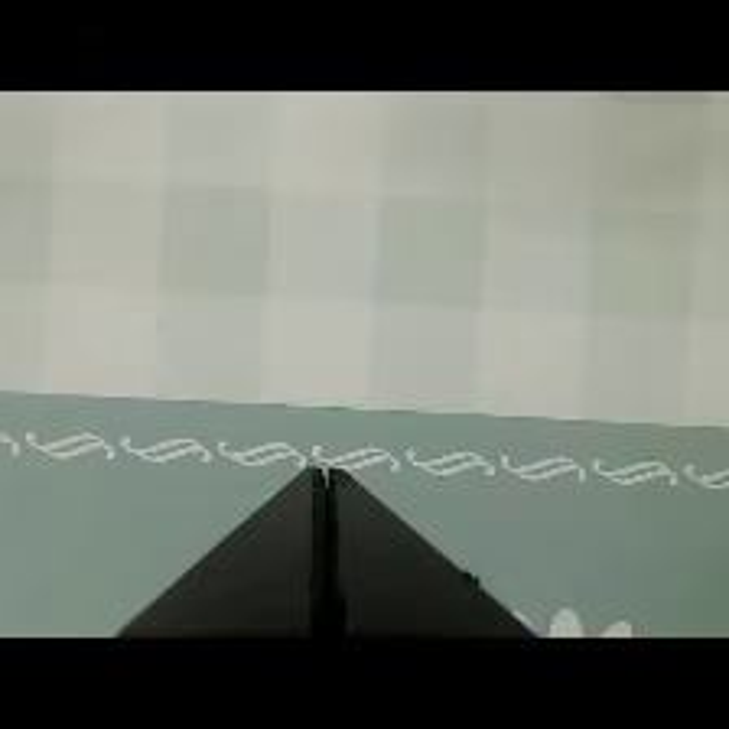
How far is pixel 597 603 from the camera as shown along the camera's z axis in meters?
0.296

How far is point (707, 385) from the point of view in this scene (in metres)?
0.295

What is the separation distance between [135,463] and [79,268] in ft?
0.247

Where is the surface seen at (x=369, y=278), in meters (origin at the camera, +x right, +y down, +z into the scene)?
(0.011, -0.037, 0.292)

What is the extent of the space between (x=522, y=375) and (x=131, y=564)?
162 mm

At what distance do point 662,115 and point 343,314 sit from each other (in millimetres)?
140

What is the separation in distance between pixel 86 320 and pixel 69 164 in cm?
5.8

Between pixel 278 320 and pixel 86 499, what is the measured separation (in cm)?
9.8

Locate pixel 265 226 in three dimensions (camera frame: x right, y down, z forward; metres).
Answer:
(-0.028, -0.056, 0.291)

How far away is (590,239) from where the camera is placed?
0.961 ft

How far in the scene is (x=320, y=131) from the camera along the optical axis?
0.951 feet

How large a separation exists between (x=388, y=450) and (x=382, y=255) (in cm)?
7.3

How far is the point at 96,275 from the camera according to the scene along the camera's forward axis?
0.290 m

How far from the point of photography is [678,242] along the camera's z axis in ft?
0.964

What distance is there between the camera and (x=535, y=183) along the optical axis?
29.2 centimetres

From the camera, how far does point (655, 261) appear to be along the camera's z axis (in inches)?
11.57

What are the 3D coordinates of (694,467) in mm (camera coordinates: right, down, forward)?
(135, 34, 296)

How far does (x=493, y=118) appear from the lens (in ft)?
0.955
